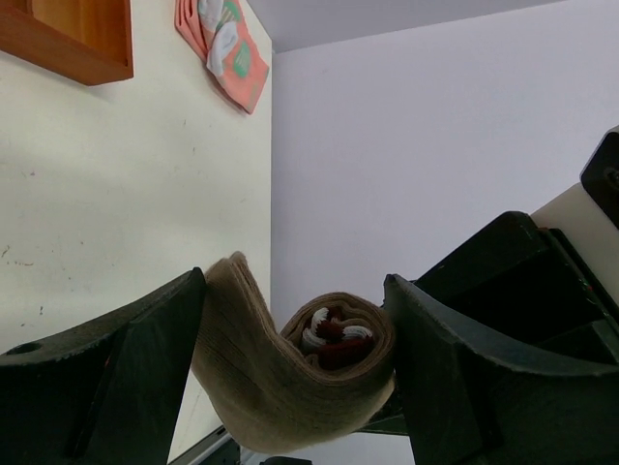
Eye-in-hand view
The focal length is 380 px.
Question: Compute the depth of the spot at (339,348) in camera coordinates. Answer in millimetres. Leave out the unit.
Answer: 123

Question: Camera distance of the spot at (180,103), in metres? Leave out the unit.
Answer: 0.466

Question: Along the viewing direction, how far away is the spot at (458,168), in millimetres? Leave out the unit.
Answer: 686

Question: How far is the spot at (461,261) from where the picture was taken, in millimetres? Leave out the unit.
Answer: 160

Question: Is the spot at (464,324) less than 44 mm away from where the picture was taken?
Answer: No

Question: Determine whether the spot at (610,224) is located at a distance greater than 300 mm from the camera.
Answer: No

